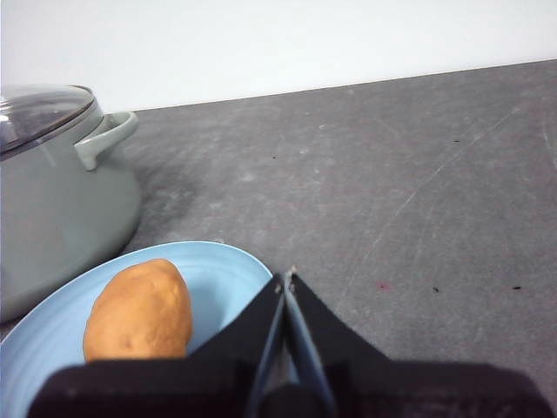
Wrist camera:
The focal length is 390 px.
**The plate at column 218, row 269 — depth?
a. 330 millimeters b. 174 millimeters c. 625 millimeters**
a. 330 millimeters

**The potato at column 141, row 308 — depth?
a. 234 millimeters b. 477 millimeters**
a. 234 millimeters

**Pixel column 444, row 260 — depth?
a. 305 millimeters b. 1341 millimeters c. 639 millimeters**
a. 305 millimeters

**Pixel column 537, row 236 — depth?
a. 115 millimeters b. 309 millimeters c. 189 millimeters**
b. 309 millimeters

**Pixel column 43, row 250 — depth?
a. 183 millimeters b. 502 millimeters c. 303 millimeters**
c. 303 millimeters

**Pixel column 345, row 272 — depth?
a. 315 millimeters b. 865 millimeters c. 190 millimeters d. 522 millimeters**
a. 315 millimeters

